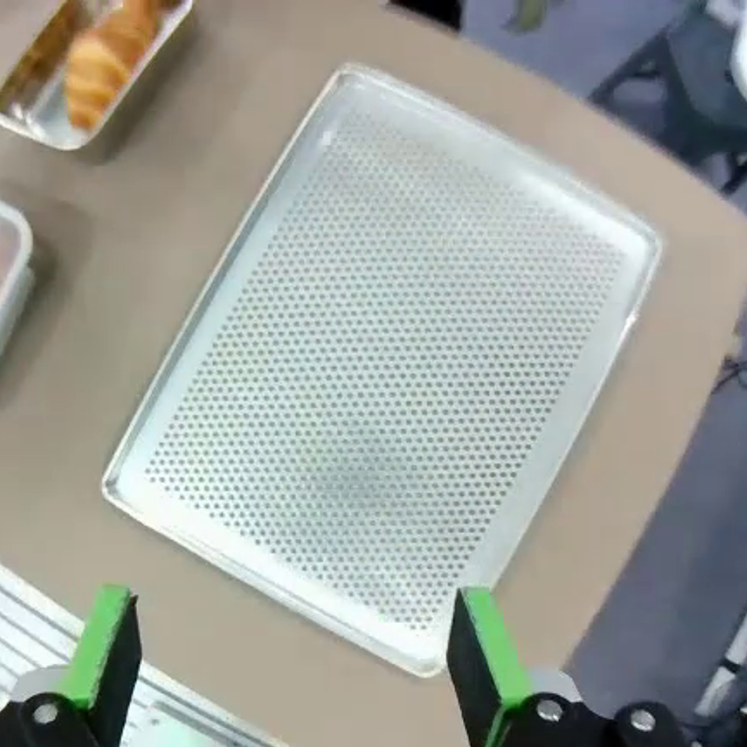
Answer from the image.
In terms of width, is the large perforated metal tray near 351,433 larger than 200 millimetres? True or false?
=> True
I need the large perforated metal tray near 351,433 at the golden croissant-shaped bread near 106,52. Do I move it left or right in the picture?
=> Left
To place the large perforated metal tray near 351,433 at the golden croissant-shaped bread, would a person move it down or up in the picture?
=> Up
